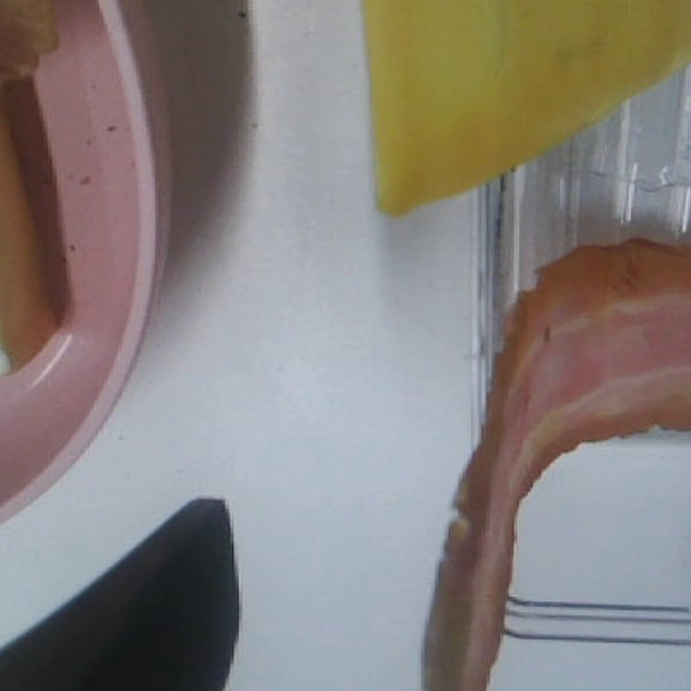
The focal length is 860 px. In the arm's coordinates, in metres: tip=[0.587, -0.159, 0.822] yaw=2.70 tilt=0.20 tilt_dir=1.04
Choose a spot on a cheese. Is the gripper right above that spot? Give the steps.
Cheese: pixel (523, 48)
Where the gripper would land: (454, 276)
Error right in the picture ≈ 0.007 m
Error up in the picture ≈ 0.062 m
Picture right, in the arm's axes = (cos(yaw), sin(yaw)) = (cos(2.70), sin(2.70)) = (-0.904, 0.427)
Picture up, in the arm's axes = (-sin(yaw), cos(yaw)) = (-0.427, -0.904)
Move = error right × picture right + error up × picture up = 0.007 × (-0.904, 0.427) + 0.062 × (-0.427, -0.904) = (-0.033, -0.053) m
Target = tip + move = (0.587, -0.159) + (-0.033, -0.053) = (0.554, -0.212) m
Distance to move = √((-0.033)² + (-0.053)²) = 0.062 m
Lined up (within 0.02 m)? 0.062 ≥ 0.02, so no
